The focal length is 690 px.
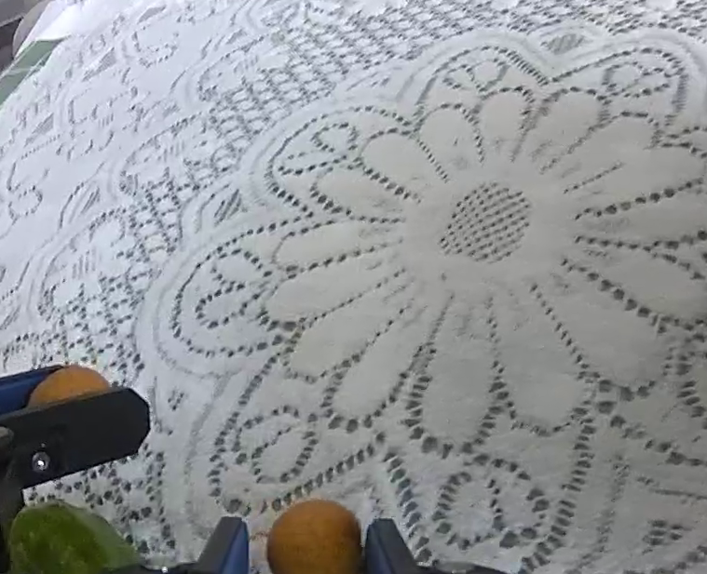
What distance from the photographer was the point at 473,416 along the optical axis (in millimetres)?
181

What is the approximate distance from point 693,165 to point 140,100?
1.016 feet

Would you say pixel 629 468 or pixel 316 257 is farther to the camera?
pixel 316 257

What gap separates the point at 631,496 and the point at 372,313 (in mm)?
98

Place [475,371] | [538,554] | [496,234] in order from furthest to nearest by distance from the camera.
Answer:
1. [496,234]
2. [475,371]
3. [538,554]

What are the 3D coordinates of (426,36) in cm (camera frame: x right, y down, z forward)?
(3.5, -12.0, 31.9)

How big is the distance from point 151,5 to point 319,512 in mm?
490

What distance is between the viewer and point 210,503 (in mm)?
193

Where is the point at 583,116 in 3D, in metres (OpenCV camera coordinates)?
(0.084, -0.063, 0.242)

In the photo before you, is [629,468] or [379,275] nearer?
[629,468]

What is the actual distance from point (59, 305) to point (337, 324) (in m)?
0.14

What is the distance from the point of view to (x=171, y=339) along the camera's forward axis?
24.5 centimetres

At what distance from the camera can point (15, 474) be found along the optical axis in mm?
132

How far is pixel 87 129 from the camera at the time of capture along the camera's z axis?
0.40m

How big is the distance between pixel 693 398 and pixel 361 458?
89 mm

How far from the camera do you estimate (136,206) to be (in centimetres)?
31.3

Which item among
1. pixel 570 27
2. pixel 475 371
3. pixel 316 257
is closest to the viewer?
pixel 475 371

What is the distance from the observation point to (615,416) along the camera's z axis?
0.17 metres

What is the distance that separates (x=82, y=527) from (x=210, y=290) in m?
0.11

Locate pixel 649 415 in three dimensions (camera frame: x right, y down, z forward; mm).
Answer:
(75, 30, 162)

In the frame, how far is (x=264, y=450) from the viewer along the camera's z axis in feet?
0.65

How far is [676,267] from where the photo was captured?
18.7 cm

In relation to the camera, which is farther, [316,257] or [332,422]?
[316,257]
